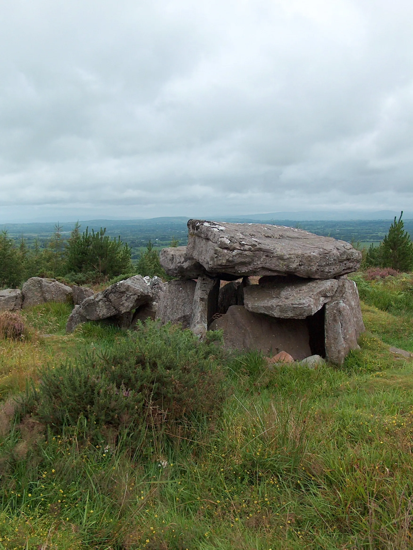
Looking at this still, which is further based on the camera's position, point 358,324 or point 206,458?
point 358,324

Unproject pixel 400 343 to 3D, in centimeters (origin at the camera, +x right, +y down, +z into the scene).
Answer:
(442, 157, 875)

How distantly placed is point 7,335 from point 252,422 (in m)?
6.12

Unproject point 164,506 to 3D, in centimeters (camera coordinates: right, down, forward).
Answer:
(-36, 200, 332)

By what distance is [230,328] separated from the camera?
25.5 ft

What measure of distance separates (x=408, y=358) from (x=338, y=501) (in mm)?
5176

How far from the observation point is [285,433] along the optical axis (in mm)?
3912

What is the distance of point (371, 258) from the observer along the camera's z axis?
77.0ft

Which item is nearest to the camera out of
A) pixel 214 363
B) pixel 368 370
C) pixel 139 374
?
pixel 139 374

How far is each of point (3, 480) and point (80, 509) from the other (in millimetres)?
782

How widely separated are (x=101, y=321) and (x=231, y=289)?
3463 millimetres

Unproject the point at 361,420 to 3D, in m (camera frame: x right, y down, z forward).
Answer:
(1.81, 1.70, 4.48)

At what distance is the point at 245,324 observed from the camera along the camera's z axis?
7.80 meters

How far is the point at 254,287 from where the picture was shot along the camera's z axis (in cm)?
809

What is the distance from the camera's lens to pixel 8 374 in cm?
588

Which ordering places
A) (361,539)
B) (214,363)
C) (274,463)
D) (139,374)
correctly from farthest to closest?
(214,363)
(139,374)
(274,463)
(361,539)

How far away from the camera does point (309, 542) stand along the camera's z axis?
296 cm

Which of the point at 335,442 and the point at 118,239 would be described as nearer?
the point at 335,442

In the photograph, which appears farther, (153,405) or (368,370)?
(368,370)

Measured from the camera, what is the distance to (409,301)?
1164cm

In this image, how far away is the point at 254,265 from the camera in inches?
294

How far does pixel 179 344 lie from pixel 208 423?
1.27m

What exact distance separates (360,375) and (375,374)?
9.7 inches
